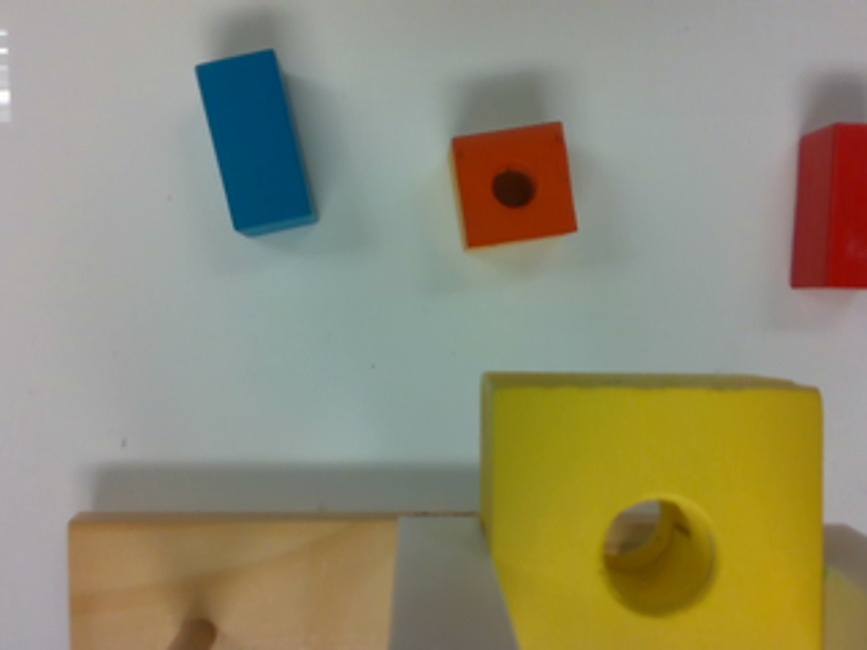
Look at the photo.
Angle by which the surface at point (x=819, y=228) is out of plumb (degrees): 6
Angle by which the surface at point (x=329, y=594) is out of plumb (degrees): 88
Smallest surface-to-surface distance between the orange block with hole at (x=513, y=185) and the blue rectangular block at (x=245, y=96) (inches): 2.1
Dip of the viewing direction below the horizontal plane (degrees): 87
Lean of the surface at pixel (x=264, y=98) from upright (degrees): 89
